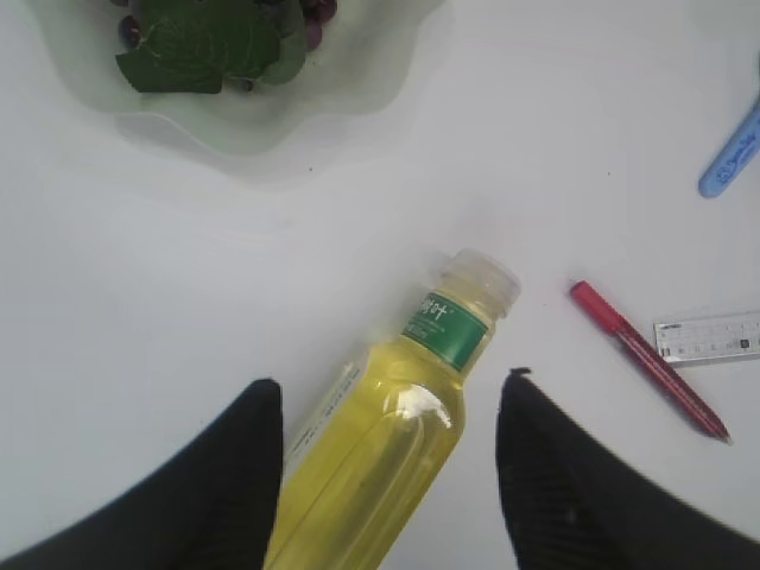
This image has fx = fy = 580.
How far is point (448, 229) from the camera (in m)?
0.348
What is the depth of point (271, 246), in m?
0.332
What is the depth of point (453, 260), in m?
0.343
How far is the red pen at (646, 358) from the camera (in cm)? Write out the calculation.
True span ≈ 13.2 cm
Edge pixels: (576, 285), (726, 442)
Span in pixels = √((726 - 576)² + (442 - 285)²) = 217 px
Distance from the camera = focal length · true span / span in pixels = 580 · 13.2 / 217 = 35.3 cm
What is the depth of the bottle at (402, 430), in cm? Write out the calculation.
True span ≈ 6.8 cm
Edge pixels: (334, 386), (446, 459)
Span in pixels = √((446 - 334)² + (459 - 386)²) = 134 px
Distance from the camera = focal length · true span / span in pixels = 580 · 6.8 / 134 = 29.4 cm
